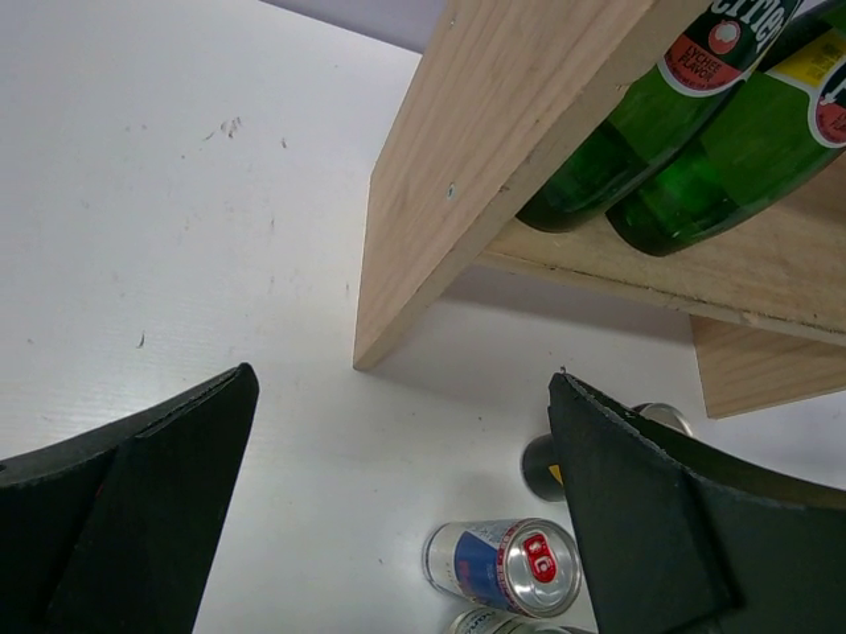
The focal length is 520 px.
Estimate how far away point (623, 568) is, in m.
0.10
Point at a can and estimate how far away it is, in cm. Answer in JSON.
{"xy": [518, 567], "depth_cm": 28.9}
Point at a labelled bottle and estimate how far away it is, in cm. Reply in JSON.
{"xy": [674, 99], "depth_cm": 18.9}
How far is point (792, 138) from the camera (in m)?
0.21
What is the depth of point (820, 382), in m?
0.45
